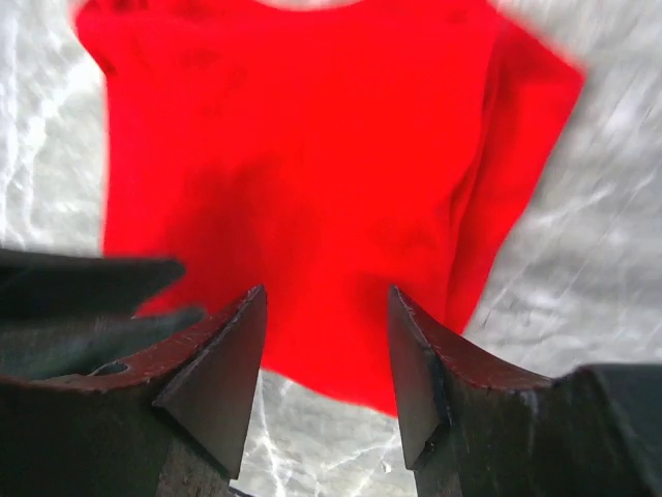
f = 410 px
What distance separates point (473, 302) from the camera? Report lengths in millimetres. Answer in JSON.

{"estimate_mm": 208}

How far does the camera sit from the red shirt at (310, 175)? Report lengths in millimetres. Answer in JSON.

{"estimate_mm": 207}

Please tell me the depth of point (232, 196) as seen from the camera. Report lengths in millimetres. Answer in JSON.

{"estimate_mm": 228}

